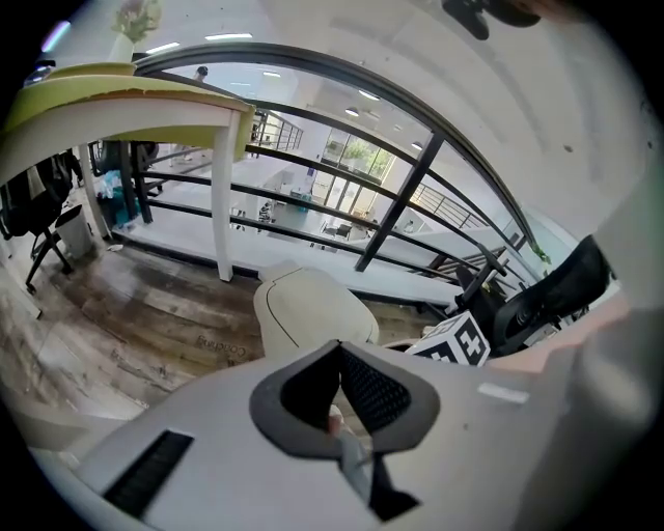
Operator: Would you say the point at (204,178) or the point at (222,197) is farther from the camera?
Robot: The point at (204,178).
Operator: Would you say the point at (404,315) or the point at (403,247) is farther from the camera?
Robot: The point at (403,247).
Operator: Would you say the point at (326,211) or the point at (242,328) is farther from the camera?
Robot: The point at (326,211).
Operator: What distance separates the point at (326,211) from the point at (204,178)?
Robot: 59.3 cm.
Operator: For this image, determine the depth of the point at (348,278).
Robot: 91.6 cm.
